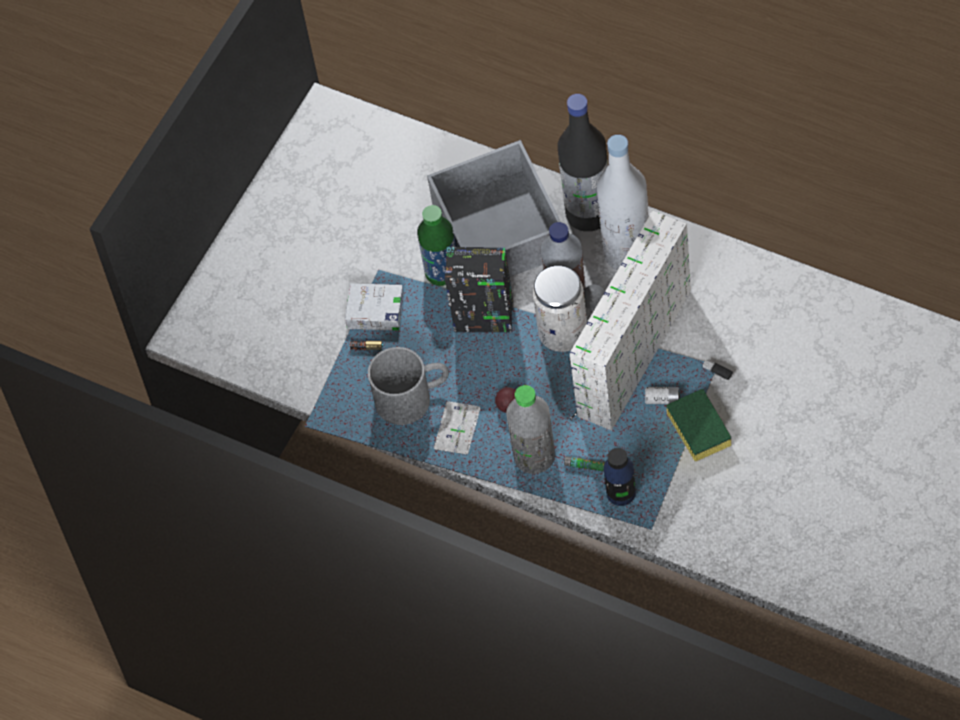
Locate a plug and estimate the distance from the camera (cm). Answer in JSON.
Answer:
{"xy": [718, 369], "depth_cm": 492.4}

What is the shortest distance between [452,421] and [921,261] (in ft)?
4.226

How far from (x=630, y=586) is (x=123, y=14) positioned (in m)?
1.630

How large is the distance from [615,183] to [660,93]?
126.8 centimetres

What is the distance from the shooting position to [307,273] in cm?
510.3

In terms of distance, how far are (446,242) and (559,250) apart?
0.608 feet

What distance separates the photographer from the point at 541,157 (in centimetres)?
605.5

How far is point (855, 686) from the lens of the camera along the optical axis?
5.435 metres

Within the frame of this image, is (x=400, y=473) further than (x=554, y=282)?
Yes

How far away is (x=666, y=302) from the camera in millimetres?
4915

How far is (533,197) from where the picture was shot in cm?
513.6

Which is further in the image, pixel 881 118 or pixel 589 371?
pixel 881 118

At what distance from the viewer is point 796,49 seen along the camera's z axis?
613.2 centimetres

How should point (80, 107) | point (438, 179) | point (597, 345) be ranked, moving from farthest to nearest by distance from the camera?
point (80, 107)
point (438, 179)
point (597, 345)

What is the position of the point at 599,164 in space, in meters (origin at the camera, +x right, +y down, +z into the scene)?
(0.185, -0.303, 4.954)

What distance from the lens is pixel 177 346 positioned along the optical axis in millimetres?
5053

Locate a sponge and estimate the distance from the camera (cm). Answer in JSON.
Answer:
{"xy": [699, 425], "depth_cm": 486.2}

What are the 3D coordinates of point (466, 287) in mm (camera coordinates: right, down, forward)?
(-21, -111, 4901)

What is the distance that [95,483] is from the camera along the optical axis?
4.820 metres
